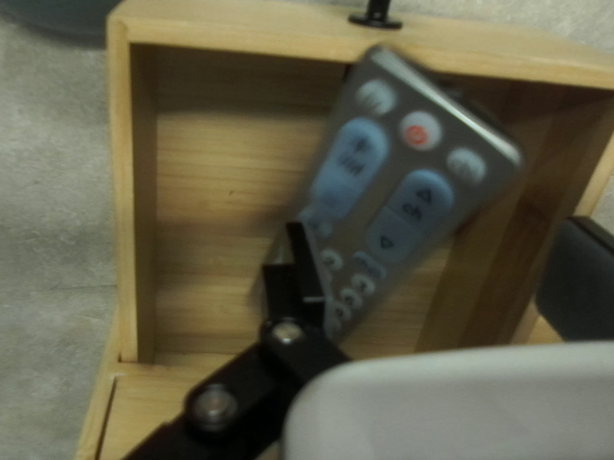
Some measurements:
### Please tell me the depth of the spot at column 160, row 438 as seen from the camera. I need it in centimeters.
Somewhere near 9.3 centimeters.

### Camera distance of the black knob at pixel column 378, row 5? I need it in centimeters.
I'd say 16.2 centimeters.

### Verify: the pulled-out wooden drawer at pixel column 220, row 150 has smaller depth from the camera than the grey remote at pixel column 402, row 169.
no

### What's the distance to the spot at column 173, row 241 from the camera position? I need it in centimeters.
Roughly 23.3 centimeters from the viewpoint.

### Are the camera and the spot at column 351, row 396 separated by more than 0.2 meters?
no

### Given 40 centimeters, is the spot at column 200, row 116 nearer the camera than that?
yes

